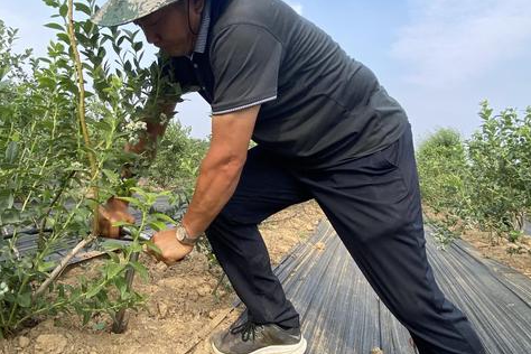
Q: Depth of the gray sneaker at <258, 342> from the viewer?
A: Approximately 1.46 m.
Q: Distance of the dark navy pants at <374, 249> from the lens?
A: It's about 1.19 m away.
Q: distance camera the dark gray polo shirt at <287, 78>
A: About 1.27 m.
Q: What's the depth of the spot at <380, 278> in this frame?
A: Maybe 1.19 m.
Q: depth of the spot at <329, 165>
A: Its depth is about 1.28 m.
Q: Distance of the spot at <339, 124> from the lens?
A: I'd say 1.27 m.
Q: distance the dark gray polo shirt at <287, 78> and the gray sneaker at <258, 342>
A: About 0.75 m apart.
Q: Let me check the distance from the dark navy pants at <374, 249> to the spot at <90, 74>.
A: approx 0.81 m
